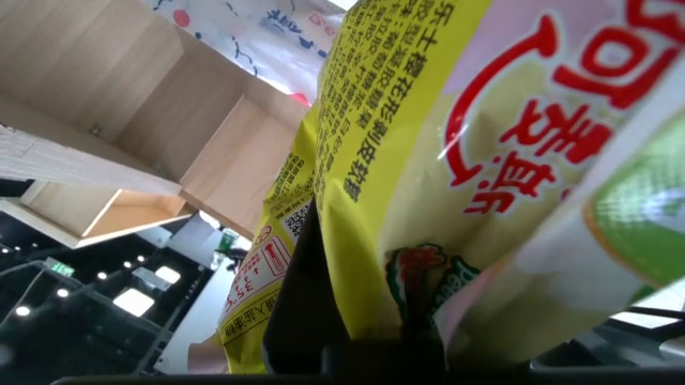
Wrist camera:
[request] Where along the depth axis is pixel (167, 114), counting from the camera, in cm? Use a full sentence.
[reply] The estimated depth of pixel (167, 114) from the camera is 68.7 cm.
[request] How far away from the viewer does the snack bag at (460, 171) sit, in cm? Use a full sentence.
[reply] The distance between the lens and the snack bag at (460, 171) is 5.4 cm.
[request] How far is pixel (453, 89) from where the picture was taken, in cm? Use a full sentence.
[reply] The camera is separated from pixel (453, 89) by 5.3 cm.
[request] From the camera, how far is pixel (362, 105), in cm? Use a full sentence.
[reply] Seen from the camera, pixel (362, 105) lies at a depth of 6.7 cm.
